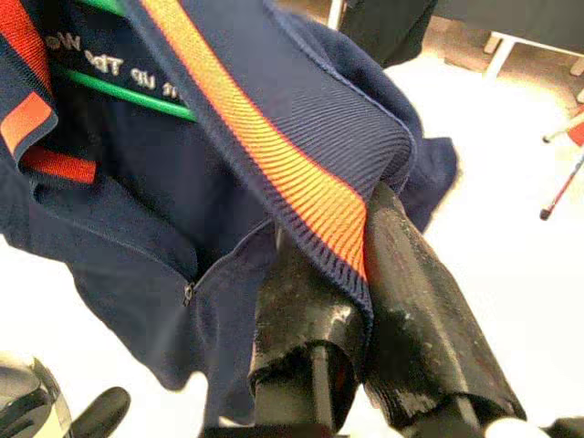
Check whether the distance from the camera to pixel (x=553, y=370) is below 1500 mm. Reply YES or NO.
YES
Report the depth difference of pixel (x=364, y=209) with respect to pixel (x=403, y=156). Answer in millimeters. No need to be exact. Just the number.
-24
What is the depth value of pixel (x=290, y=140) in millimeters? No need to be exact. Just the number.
70
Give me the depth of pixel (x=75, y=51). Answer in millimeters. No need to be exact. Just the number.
168
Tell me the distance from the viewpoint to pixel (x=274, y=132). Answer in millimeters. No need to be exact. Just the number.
70
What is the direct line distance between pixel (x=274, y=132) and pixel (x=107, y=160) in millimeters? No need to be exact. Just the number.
173
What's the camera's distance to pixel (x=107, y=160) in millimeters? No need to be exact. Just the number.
208
